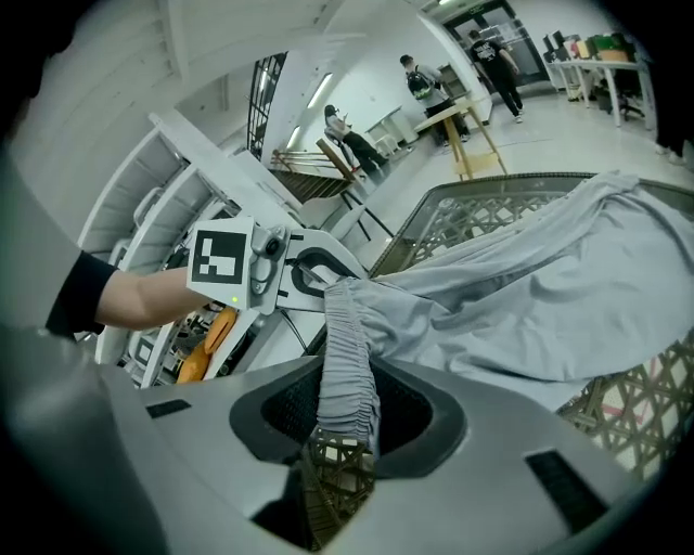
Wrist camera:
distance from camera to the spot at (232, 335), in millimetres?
Looks like 867 mm.
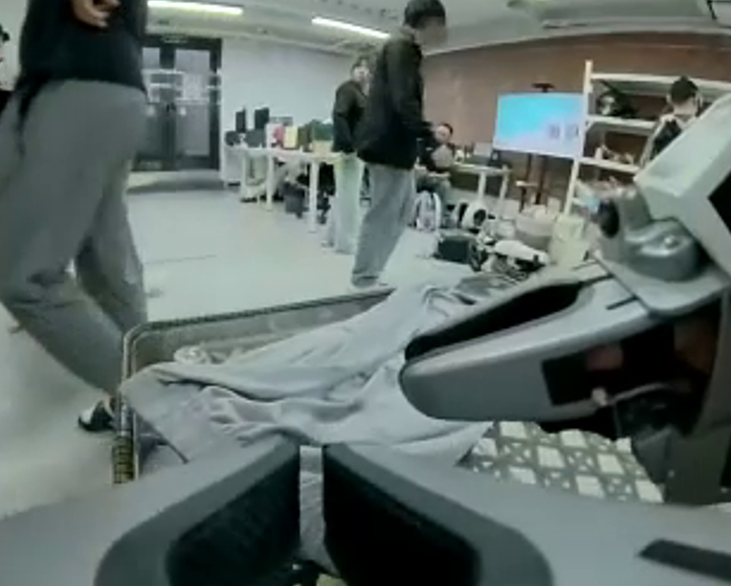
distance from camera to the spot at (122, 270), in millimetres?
Looks like 817 mm.
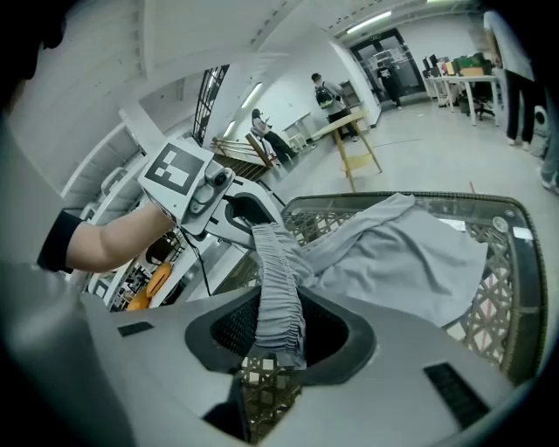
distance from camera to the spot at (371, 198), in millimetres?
Looks like 262 mm.
